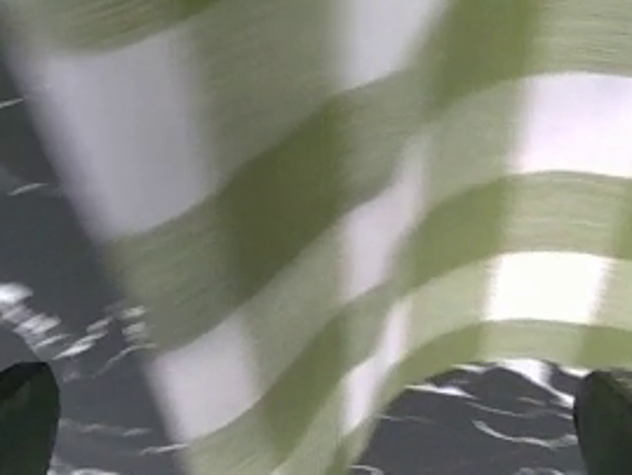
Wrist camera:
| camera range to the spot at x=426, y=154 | 18.1 cm |
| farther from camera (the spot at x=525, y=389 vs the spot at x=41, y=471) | the spot at x=525, y=389 |
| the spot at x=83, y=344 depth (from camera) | 27.1 cm |
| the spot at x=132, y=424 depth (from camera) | 30.8 cm |
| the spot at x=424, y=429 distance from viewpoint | 27.9 cm |
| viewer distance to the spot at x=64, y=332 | 26.8 cm |
